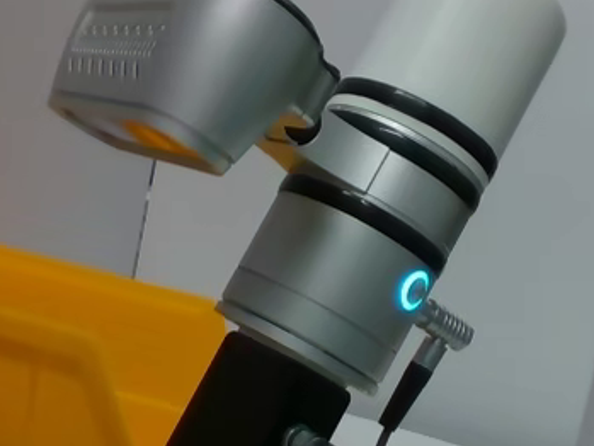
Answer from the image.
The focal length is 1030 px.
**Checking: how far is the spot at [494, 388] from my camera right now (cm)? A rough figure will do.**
roughly 85 cm

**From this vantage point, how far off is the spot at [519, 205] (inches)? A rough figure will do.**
roughly 33 in

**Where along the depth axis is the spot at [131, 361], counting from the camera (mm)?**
roughly 556 mm

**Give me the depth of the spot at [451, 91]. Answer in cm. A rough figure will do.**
roughly 32 cm

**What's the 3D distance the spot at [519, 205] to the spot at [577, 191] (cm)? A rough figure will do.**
roughly 5 cm

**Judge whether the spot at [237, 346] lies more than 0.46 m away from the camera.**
no

